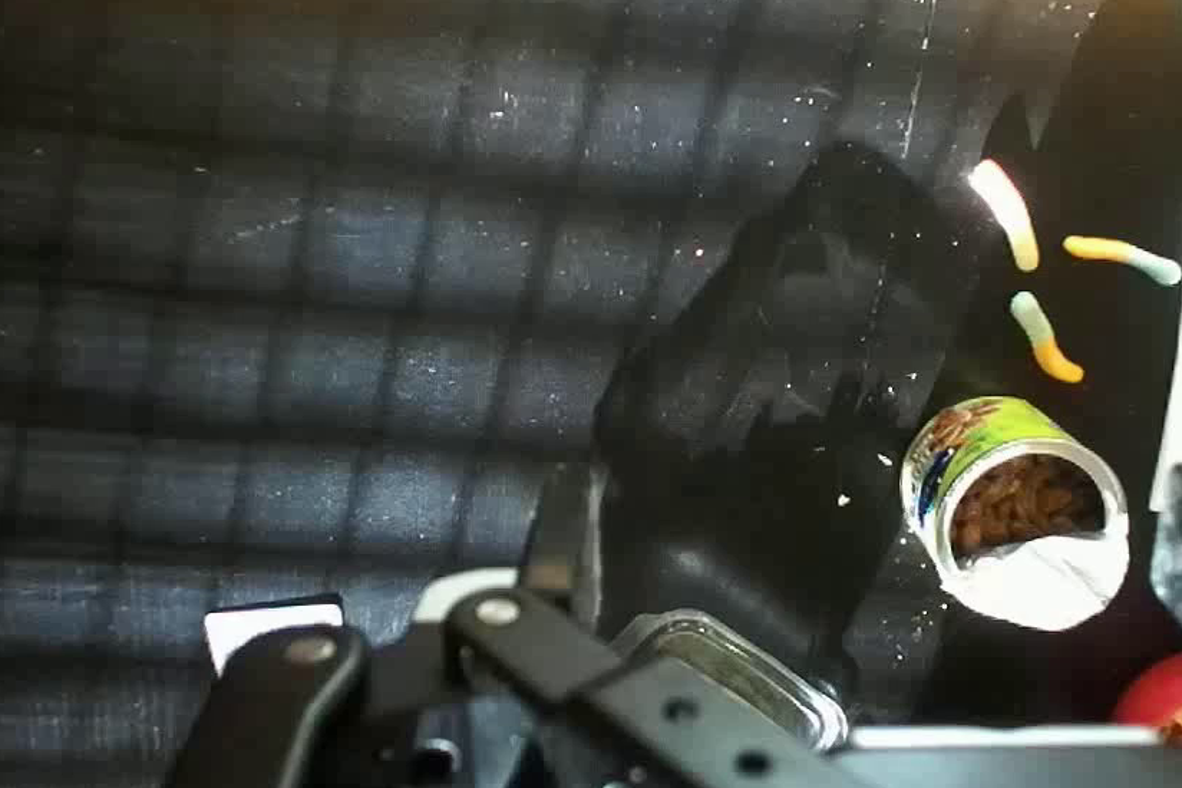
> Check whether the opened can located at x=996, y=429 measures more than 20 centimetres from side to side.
No
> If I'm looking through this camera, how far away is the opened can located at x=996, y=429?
About 45.9 centimetres
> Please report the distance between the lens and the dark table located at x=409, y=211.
About 46.5 centimetres
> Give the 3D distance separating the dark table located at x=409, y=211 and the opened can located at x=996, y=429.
About 27.5 centimetres
